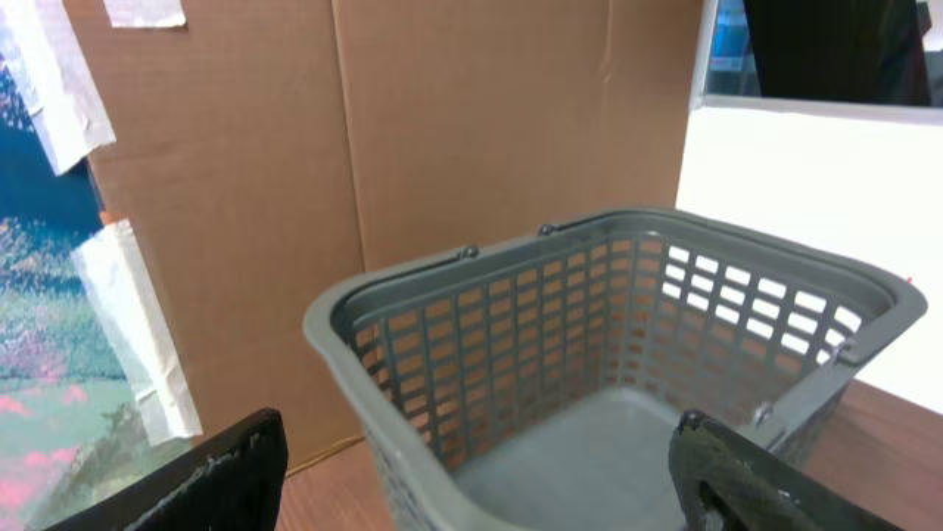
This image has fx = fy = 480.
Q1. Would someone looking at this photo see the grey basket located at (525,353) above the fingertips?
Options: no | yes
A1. yes

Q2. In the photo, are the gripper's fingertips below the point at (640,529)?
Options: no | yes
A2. no

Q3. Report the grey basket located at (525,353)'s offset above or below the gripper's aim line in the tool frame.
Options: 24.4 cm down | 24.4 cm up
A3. 24.4 cm down

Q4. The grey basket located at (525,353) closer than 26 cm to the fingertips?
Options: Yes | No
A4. No

